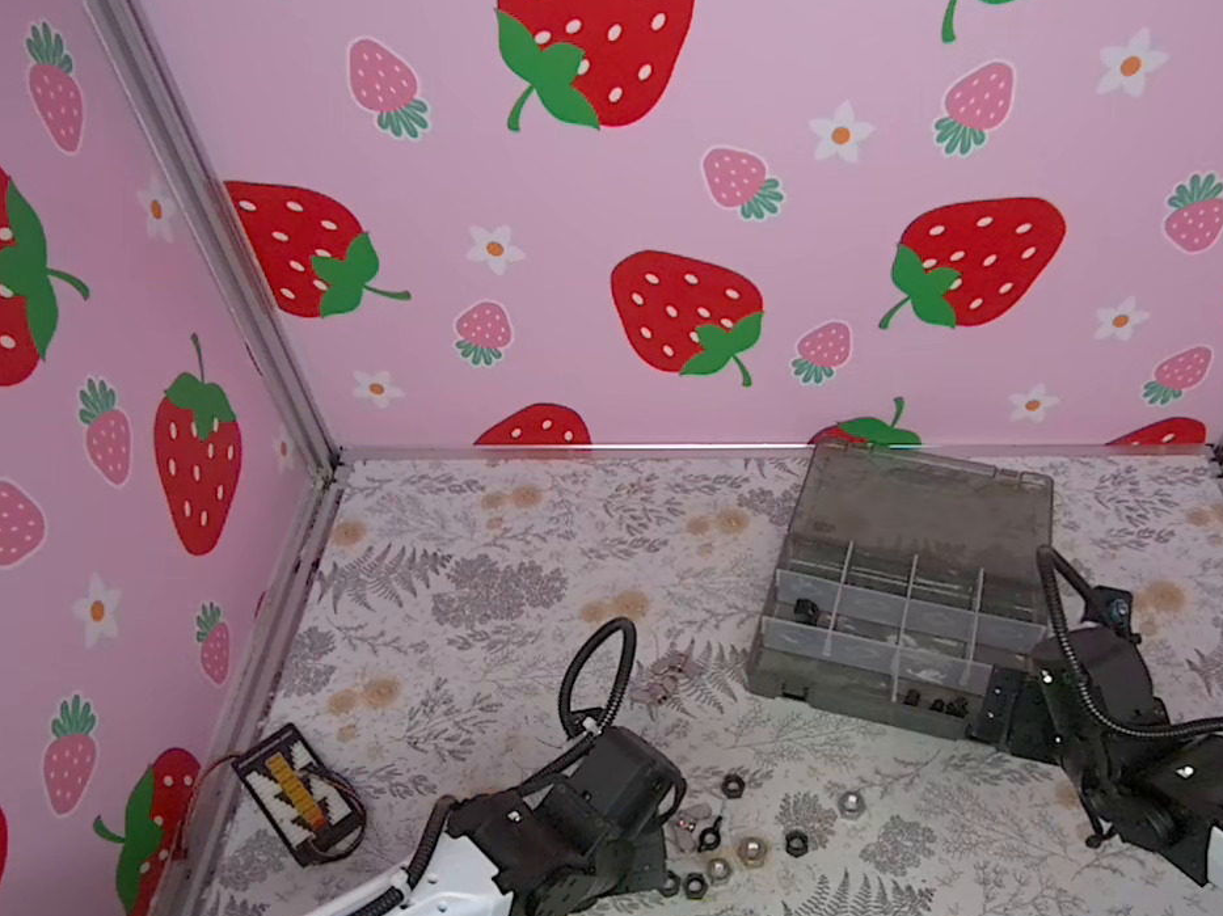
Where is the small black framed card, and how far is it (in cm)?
(292, 788), 92.6 cm
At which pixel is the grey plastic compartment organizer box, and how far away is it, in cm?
(918, 557), 114.9 cm
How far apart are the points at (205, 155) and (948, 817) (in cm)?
97.8
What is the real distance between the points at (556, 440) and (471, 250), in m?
0.293
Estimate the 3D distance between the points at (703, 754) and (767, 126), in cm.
63.0
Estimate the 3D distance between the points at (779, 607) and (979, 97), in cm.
55.6
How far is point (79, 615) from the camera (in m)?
0.811
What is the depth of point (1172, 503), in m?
1.188
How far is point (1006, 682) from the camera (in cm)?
78.0
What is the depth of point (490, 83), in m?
0.909
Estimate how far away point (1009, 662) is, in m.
0.777
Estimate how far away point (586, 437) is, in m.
1.267
